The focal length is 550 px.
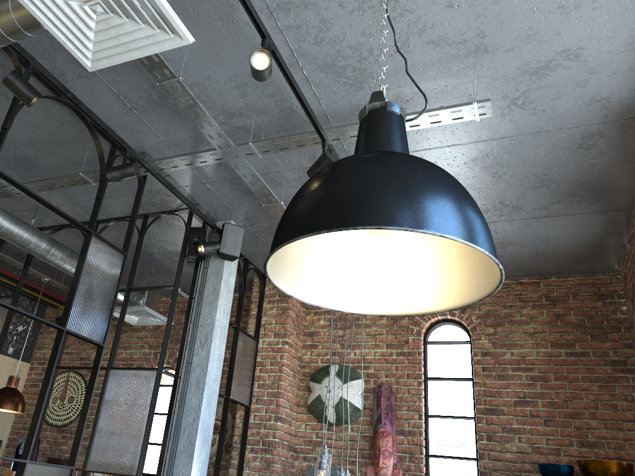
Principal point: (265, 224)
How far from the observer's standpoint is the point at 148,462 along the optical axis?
550cm

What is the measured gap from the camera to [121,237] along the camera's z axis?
4.89 metres

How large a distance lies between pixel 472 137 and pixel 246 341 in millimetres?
2708

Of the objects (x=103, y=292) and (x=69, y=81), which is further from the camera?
(x=103, y=292)

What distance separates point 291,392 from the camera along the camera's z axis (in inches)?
193

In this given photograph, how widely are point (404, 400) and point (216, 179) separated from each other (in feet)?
8.19

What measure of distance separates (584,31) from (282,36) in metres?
1.31

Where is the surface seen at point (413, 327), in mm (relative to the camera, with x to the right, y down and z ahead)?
(1322, 923, 4865)

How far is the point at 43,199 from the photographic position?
2913 millimetres

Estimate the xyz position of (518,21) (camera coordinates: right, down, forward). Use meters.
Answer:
(1.08, -0.87, 2.34)

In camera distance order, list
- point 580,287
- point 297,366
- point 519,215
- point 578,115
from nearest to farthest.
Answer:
point 578,115 → point 519,215 → point 580,287 → point 297,366

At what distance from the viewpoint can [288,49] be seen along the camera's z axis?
263 centimetres

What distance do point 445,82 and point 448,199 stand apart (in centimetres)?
183

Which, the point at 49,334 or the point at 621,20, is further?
the point at 49,334

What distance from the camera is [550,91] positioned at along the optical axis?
268 cm

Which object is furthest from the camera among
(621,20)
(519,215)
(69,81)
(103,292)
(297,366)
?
(297,366)

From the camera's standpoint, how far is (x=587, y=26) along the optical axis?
7.62 feet

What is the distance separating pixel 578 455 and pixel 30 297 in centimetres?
592

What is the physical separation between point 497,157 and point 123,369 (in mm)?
2805

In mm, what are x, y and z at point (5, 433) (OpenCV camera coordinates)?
(-2962, 2391, 6230)

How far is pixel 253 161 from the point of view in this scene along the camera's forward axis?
139 inches

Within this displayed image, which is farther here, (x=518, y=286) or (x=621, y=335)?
(x=518, y=286)

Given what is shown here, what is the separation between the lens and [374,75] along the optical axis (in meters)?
2.72
